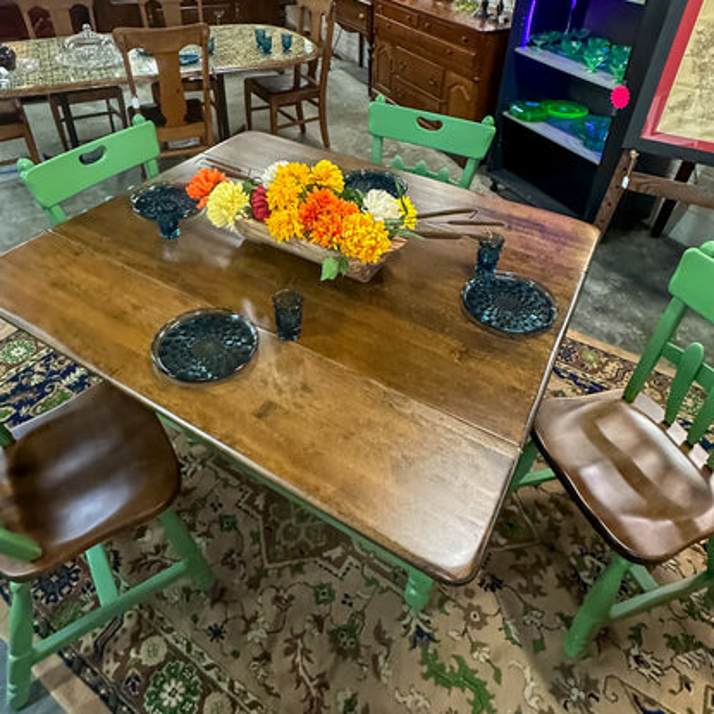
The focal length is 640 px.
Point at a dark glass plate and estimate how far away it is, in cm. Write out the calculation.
Pixel: (205, 344)
Endpoints: (152, 357), (257, 334)
Span in the image = √((257 − 152)² + (357 − 334)²) = 107 px
True span ≈ 21.3 cm
Distance from the camera = focal length × true span / span in the image = 640 × 21.3 / 107 = 127.4 cm
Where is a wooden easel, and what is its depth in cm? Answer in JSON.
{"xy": [702, 200], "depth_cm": 205.9}
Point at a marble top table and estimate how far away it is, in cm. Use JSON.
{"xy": [71, 76], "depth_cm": 288.9}
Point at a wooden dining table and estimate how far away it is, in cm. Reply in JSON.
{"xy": [353, 365], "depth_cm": 124.8}
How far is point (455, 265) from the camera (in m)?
1.498
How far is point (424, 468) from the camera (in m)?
1.075
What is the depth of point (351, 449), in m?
1.105
